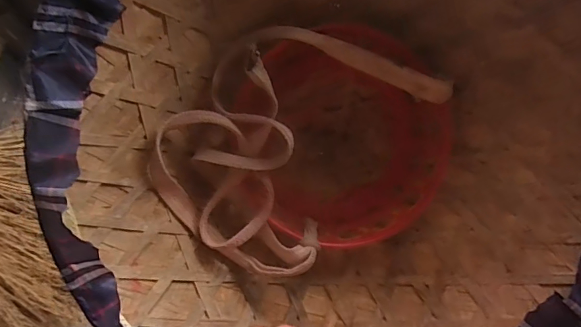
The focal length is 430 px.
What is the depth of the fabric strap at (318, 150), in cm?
35.1
